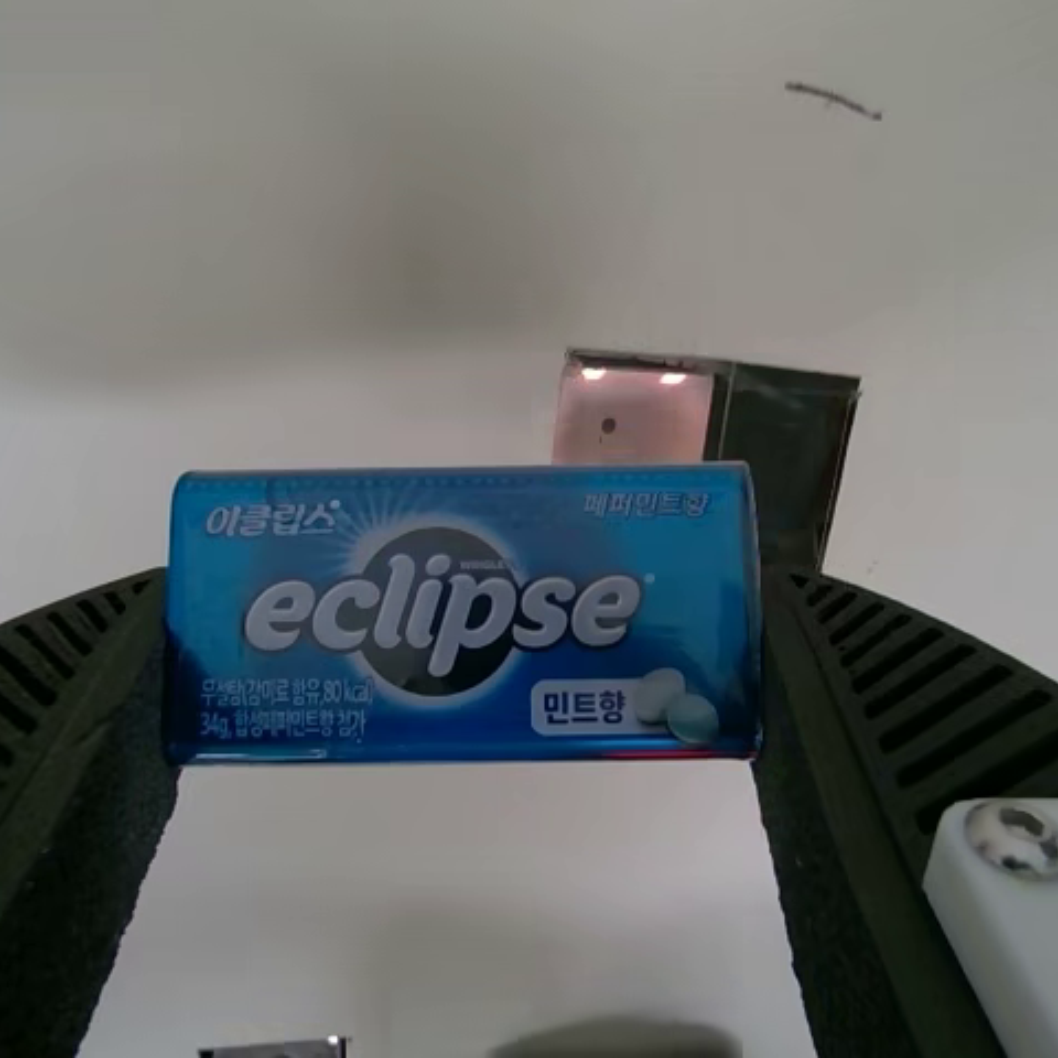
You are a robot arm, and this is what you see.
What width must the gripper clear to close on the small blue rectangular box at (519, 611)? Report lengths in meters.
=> 0.035 m.
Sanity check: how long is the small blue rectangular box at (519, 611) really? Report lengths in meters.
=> 0.073 m.
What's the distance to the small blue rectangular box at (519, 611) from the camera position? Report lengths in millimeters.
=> 105 mm.
